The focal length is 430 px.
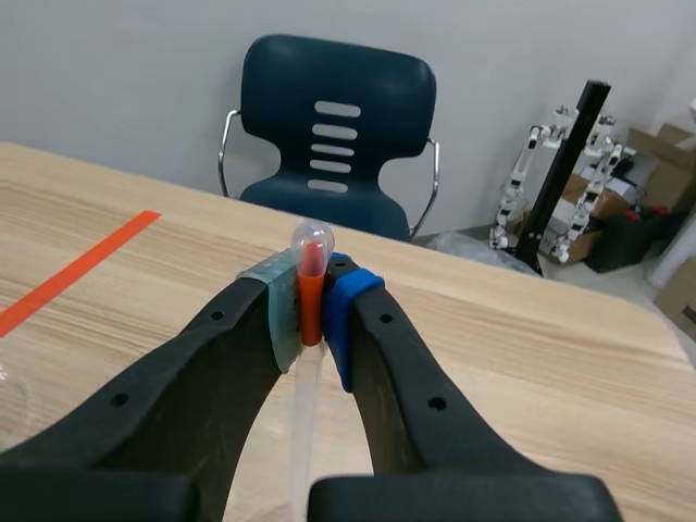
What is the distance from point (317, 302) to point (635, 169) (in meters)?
2.196

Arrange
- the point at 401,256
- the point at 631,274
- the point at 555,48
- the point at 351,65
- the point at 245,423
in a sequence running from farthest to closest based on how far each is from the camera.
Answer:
the point at 631,274 > the point at 555,48 > the point at 351,65 > the point at 401,256 > the point at 245,423

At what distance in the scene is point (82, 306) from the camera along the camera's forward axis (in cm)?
32.7

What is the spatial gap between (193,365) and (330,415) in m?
0.228

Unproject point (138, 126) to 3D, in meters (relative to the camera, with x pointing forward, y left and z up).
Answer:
(1.040, 0.532, 0.326)

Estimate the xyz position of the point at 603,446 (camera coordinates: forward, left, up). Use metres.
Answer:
(0.296, -0.175, -0.132)

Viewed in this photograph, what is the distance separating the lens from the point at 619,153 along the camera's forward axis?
1.455m

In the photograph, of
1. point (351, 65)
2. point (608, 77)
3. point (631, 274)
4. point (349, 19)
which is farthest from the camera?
point (631, 274)

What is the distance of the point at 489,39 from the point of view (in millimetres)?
1266

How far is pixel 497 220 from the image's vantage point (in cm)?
167.6

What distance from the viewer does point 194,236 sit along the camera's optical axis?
0.420 metres

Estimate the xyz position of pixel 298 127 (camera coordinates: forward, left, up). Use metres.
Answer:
(1.040, 0.137, 0.321)

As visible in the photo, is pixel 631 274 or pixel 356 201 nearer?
pixel 356 201

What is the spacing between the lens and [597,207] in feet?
5.604

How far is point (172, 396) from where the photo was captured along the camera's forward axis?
6.7 centimetres

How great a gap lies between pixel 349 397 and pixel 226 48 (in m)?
0.977

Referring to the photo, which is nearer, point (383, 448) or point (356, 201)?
point (383, 448)

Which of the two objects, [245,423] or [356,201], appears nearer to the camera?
[245,423]

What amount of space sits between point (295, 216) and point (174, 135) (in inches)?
30.59

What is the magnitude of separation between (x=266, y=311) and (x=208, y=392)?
0.025 m

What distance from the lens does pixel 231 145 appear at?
3.728 ft

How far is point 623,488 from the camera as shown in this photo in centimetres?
27.3

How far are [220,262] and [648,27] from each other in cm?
177.7
